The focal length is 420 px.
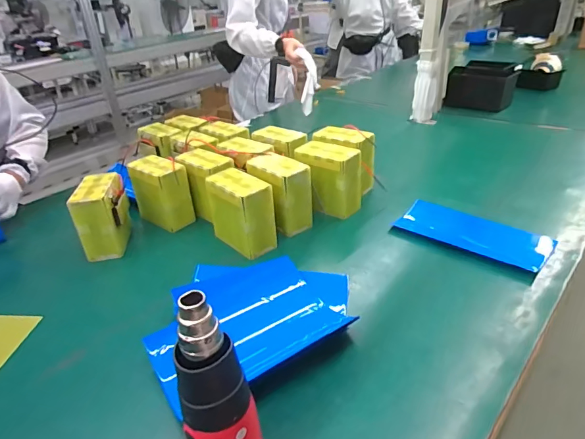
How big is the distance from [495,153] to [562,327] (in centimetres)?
85.0

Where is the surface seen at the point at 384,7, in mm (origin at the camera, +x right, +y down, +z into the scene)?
(564, -1302, 2605)

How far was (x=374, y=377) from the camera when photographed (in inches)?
23.03

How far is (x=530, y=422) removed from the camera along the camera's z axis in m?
1.288

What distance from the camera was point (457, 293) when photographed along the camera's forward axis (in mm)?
724

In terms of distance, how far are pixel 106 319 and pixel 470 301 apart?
2.122 feet

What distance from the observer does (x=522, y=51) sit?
246.3 cm

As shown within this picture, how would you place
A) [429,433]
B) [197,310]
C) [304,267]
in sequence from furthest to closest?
[304,267] > [429,433] > [197,310]

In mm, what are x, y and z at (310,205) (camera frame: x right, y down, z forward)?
(38, -31, 908)

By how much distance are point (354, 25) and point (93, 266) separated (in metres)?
2.381

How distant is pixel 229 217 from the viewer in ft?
2.701

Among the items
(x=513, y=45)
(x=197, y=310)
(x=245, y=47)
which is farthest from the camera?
(x=513, y=45)

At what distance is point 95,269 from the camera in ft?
2.825

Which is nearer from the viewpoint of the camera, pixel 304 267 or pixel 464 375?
pixel 464 375

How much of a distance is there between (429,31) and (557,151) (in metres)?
0.521

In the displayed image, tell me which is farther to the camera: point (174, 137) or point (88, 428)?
point (174, 137)

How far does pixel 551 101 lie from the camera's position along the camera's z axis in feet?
5.605

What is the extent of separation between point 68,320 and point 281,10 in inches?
58.12

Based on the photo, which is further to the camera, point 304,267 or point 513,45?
point 513,45

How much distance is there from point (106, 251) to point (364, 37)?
2.360 metres

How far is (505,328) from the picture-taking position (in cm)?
62.3

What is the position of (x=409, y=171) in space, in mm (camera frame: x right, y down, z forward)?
(314, -129, 1134)

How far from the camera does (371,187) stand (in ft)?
3.402
